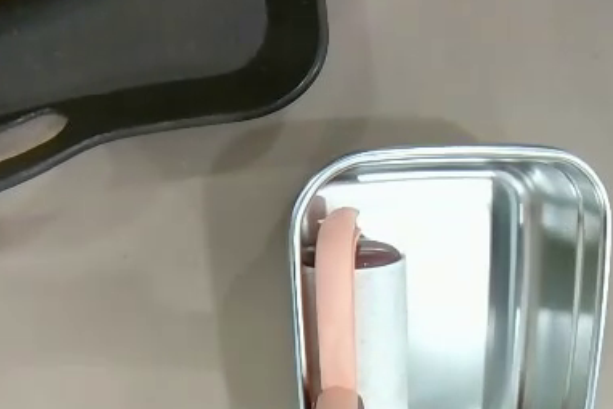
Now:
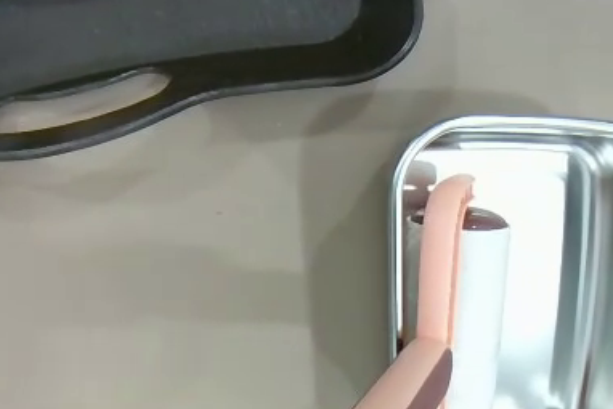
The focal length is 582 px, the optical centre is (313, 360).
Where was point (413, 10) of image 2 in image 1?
[317, 36]
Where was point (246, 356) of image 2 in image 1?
[161, 403]
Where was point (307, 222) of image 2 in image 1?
[216, 263]
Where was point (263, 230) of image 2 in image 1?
[171, 273]
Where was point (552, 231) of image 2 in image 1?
[479, 261]
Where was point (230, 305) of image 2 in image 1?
[141, 352]
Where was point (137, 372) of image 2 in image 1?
out of view
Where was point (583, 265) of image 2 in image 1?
[513, 294]
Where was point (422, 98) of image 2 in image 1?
[334, 128]
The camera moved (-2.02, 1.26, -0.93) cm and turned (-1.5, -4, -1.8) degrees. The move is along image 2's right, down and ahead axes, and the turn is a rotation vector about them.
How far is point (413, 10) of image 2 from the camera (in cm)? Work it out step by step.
Match in image 1: (317, 36)
Lens distortion: too large to triangulate
Estimated depth ≈ 19.4 cm
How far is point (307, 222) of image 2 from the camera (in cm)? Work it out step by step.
Match in image 1: (216, 263)
Lens distortion: small
Corrected for the turn = (216, 263) rotated by (1.5, 4, 1.8) degrees = (260, 246)
Shift in x = 260 - 307 = -47 px
Pixels from centre = 260 - 313 = -53 px
Depth = (focal length × move right - pixels from centre × move ahead) / shift = (582 × (-2.02) - (-53) × (-0.93)) / (-47) = (-1175.64 - 49.29) / (-47) = -1224.93 / (-47) = 26.1 cm
